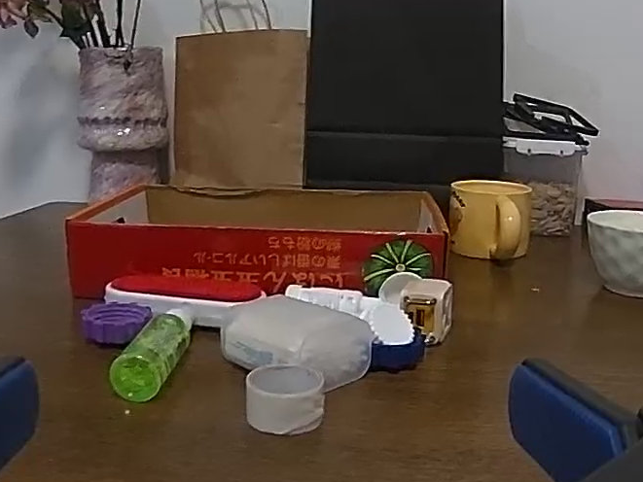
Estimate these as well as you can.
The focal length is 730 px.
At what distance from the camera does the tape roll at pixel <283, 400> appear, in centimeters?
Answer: Looks like 38.3 centimeters.
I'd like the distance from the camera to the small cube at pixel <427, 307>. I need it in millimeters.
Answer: Its depth is about 515 millimeters.
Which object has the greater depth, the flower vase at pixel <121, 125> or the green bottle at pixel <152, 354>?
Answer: The flower vase is the more distant one.
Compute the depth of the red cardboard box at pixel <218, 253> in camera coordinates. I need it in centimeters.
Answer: 59.5 centimeters.
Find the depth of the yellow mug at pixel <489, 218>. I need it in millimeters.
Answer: The camera is 766 millimeters from the yellow mug at pixel <489, 218>.
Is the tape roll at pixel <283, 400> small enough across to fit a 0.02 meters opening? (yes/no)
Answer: No.
